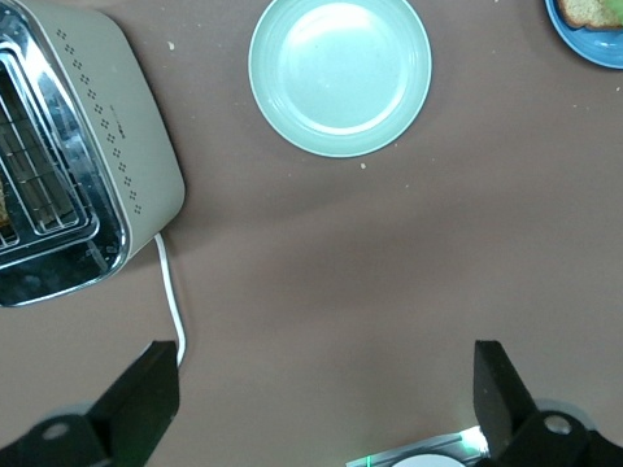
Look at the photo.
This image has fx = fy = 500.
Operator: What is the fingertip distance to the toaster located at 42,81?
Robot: 34.4 cm
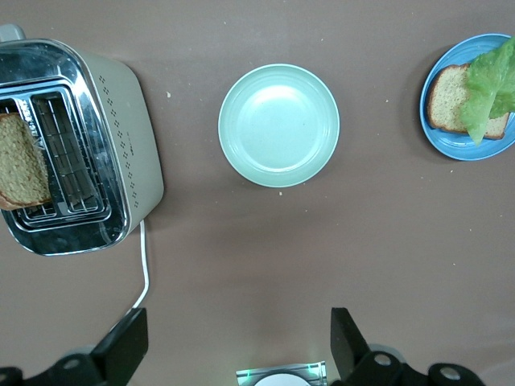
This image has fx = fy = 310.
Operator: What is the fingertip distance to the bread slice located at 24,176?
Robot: 33.8 cm
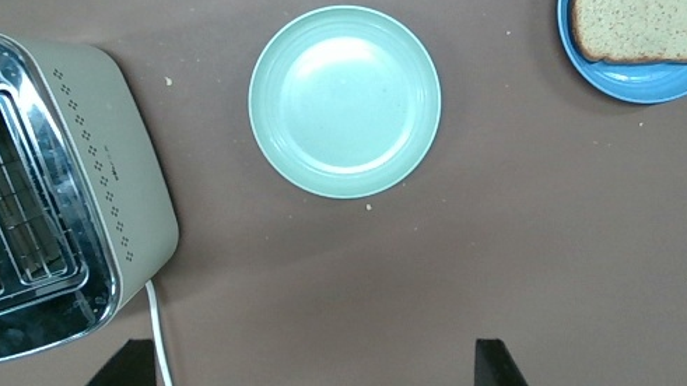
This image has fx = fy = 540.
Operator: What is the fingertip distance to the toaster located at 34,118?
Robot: 33.6 cm
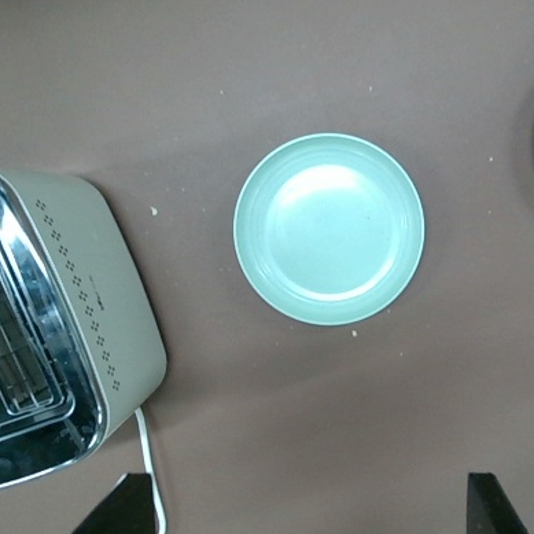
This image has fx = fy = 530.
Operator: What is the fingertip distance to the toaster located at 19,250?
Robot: 33.7 cm
